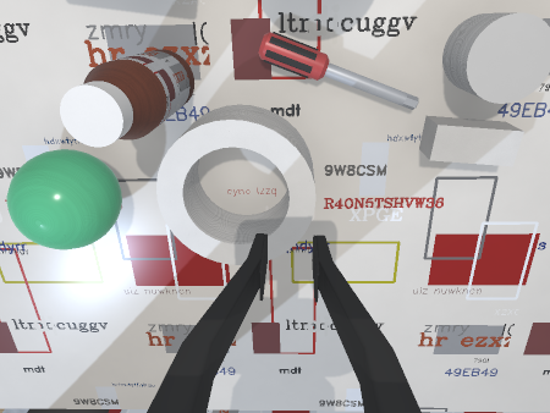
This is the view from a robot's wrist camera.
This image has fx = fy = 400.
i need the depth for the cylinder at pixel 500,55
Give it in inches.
Around 9 inches.

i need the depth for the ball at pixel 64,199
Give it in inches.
Around 11 inches.

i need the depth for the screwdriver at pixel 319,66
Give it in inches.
Around 11 inches.

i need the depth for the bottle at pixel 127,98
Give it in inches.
Around 8 inches.

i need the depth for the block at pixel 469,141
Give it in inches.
Around 11 inches.

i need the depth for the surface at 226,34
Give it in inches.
Around 11 inches.

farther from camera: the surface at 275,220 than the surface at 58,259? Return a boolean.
False

